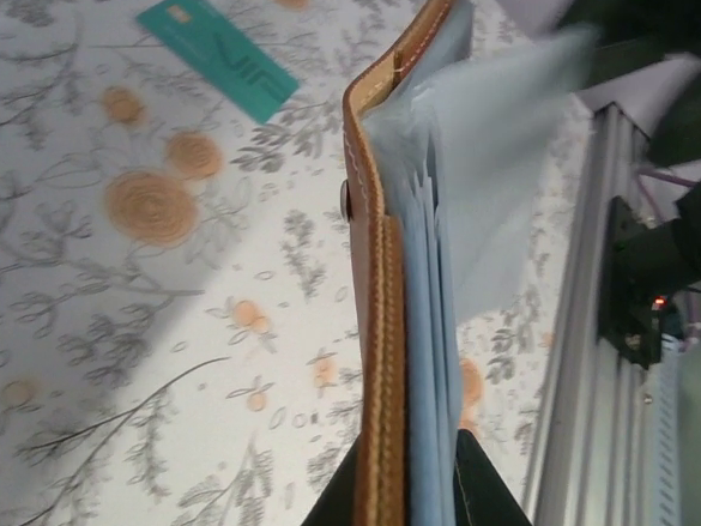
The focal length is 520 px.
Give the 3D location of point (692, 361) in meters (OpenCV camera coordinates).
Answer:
(0.353, 0.102, 0.497)

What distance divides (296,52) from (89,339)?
232 mm

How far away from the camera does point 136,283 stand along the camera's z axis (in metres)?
0.235

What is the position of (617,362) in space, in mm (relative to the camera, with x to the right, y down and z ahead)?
(229, 85, 419)

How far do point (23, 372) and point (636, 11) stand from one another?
0.772ft

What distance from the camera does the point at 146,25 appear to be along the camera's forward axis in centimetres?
29.6

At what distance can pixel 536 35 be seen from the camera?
0.617m

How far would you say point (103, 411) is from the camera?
207 mm

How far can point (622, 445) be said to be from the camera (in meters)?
0.373

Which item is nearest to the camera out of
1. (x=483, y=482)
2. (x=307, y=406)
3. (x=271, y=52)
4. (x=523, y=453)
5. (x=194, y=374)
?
(x=483, y=482)

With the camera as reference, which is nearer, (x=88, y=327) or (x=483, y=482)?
(x=483, y=482)

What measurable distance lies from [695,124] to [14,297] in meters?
0.229

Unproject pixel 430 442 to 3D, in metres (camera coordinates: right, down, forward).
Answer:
(0.011, 0.024, 0.068)

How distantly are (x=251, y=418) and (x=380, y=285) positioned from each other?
177 millimetres

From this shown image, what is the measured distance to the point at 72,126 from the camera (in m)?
0.249

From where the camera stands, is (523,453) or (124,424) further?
(523,453)

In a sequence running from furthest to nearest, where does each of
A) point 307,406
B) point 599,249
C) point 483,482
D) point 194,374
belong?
1. point 599,249
2. point 307,406
3. point 194,374
4. point 483,482

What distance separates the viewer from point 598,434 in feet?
1.198

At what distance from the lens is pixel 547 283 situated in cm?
41.4

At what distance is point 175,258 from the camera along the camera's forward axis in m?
0.249

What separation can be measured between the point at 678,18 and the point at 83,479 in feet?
0.816

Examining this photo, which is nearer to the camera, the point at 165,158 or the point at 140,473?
the point at 140,473

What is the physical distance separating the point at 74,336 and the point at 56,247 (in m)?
0.038
